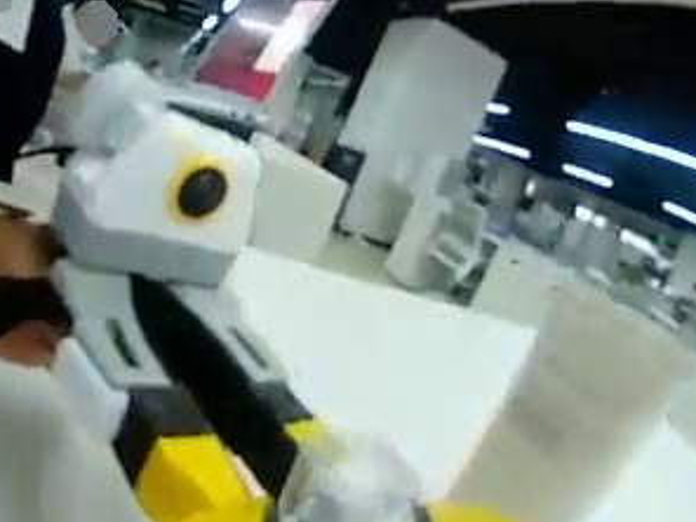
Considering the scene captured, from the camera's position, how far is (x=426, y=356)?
2.043ft

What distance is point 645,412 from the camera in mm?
120

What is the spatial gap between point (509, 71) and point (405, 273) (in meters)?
3.08

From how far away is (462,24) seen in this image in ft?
15.80

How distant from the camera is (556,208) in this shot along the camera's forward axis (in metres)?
5.37

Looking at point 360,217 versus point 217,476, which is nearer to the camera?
point 217,476

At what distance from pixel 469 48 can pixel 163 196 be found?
5.45 metres

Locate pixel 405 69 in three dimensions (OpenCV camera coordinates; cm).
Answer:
(58.8, -198.2, 480.5)

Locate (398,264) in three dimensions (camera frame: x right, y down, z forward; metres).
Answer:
(0.422, 0.027, 4.125)

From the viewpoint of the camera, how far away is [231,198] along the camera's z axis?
0.20 m

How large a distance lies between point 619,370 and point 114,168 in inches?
7.14

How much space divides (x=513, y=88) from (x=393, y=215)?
227.0 cm

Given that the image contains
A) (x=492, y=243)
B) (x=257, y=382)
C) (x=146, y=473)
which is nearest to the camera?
(x=146, y=473)

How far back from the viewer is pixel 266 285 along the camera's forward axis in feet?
2.04

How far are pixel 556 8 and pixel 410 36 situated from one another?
5.816 feet

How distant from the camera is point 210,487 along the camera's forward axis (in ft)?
0.40

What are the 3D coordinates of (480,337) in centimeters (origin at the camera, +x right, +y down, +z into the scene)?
(22.7, 12.9, 81.4)

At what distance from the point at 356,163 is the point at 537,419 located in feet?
16.35

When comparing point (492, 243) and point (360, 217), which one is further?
point (360, 217)

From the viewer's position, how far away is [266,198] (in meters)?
2.18

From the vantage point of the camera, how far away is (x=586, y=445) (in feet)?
0.43

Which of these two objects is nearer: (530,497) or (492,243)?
(530,497)

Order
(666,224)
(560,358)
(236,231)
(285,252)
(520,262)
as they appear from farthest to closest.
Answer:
(666,224) > (520,262) > (285,252) > (236,231) > (560,358)
